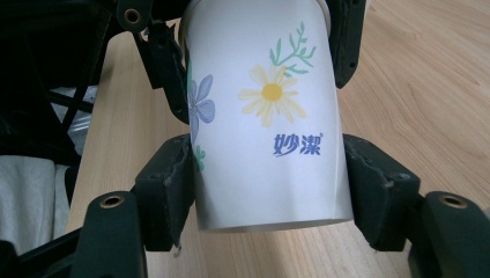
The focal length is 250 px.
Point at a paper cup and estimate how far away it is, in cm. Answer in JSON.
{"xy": [273, 184], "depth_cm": 6.8}
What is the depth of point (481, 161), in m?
0.20
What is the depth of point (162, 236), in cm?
6.9
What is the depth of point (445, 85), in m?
0.26
